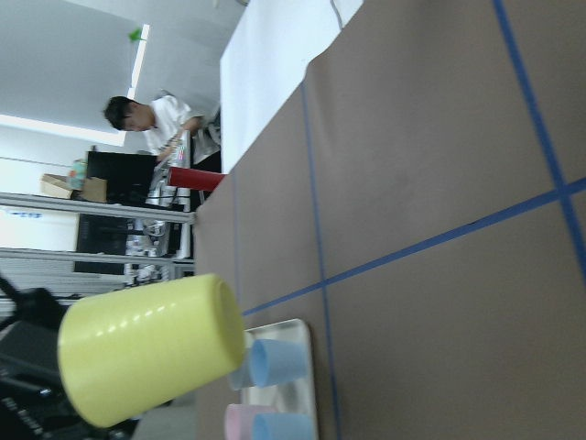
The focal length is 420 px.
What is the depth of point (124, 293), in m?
0.25
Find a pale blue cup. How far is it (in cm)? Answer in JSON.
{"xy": [277, 361], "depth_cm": 66.0}
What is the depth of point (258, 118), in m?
1.29
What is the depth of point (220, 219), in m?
1.22
